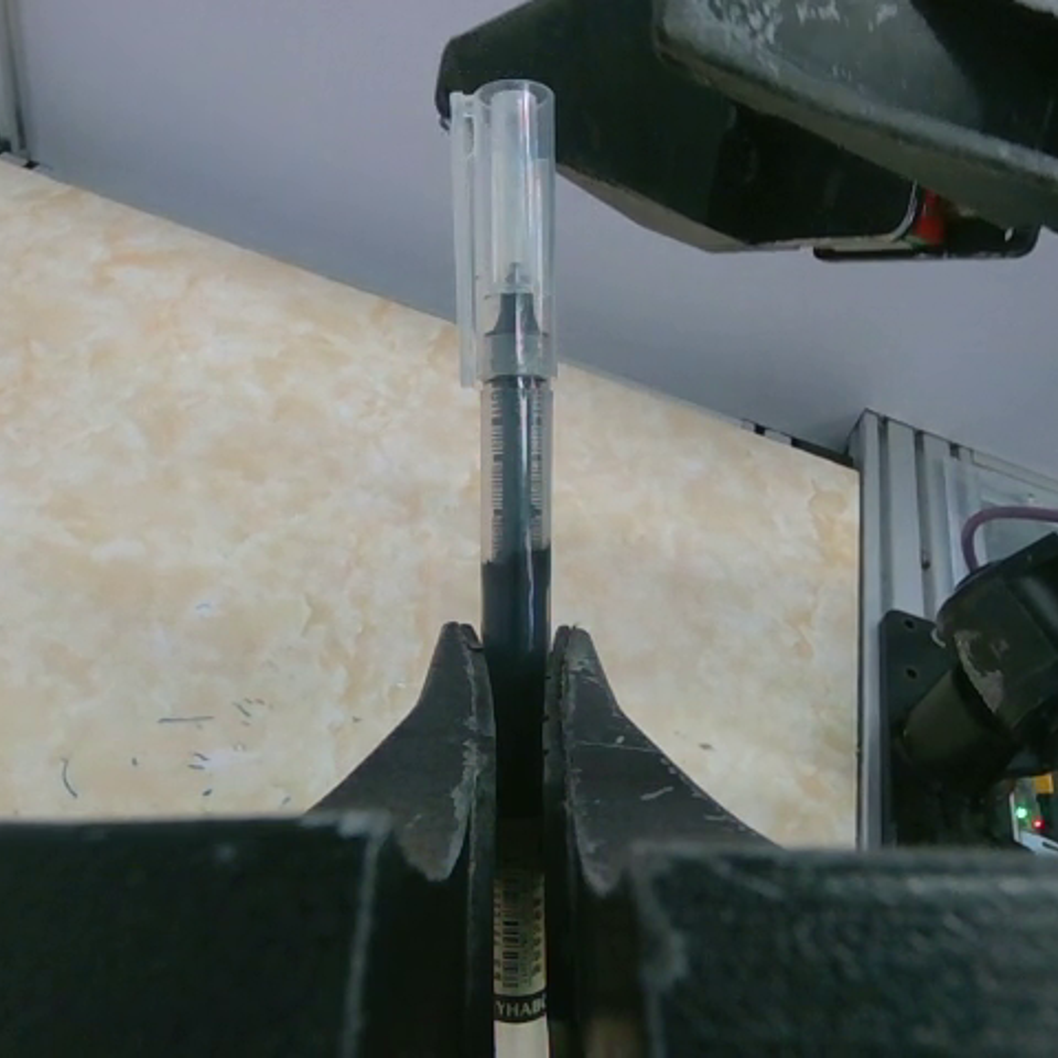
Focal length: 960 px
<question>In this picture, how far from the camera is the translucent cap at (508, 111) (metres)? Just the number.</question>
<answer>0.125</answer>
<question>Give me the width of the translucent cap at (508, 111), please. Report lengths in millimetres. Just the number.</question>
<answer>13</answer>
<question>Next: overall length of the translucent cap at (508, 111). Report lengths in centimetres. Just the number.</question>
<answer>3.9</answer>
